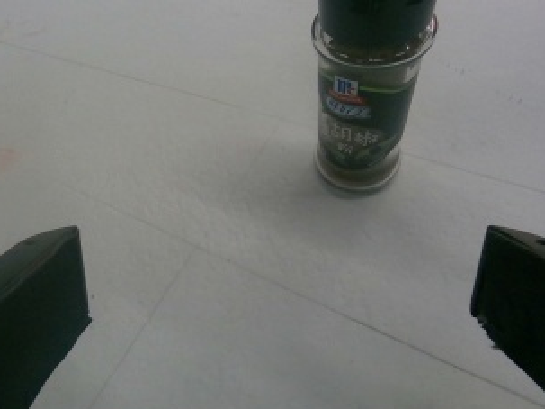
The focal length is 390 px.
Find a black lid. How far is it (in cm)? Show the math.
Location: (366, 22)
Opposite edges: (321, 23), (428, 23)
Apparent span = 428 - 321 = 107 px
Physical span: about 3.5 cm
Distance = focal length * physical span / apparent span = 390 * 3.5 / 107 = 12.8 cm
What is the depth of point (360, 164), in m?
0.176
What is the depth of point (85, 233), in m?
0.212
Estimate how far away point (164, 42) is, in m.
0.292
